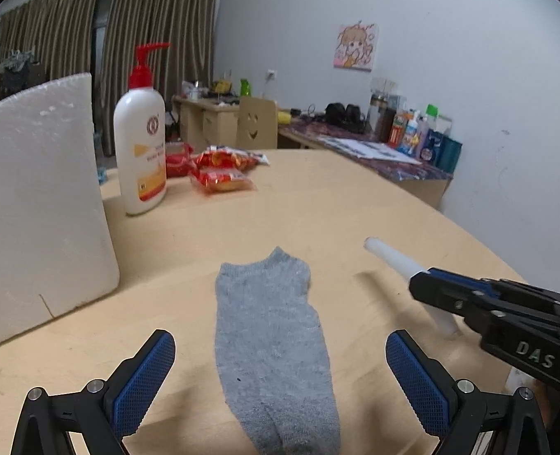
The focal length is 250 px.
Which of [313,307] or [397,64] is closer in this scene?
[313,307]

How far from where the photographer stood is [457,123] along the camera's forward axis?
2.615 ft

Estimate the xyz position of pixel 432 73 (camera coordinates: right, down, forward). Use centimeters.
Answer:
(66.0, -70.7, 82.0)

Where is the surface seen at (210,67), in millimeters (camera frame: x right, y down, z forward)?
(-927, -2208, 2860)

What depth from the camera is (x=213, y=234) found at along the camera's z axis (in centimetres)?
25.2

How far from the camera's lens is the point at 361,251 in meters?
0.262

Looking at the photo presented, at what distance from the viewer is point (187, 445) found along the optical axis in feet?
0.285

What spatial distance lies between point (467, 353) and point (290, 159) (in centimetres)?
45.9

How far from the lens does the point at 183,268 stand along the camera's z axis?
203 millimetres

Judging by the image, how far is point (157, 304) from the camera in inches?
6.49

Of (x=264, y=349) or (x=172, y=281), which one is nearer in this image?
(x=264, y=349)

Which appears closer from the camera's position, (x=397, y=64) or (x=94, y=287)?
(x=94, y=287)

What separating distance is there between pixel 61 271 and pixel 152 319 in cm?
7.7

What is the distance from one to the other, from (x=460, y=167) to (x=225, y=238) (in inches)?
40.46

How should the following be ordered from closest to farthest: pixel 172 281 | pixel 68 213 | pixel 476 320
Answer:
1. pixel 476 320
2. pixel 68 213
3. pixel 172 281

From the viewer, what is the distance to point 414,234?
1.056 ft

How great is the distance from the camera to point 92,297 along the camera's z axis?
0.490ft

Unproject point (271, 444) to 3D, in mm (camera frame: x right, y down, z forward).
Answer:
(-4, 106, 92)

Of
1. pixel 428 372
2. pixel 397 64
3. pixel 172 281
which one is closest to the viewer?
pixel 428 372

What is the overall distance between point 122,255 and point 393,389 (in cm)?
24.9

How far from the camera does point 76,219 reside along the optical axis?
0.400 feet

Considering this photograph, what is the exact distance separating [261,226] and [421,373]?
225 mm

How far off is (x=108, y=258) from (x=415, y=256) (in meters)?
0.310
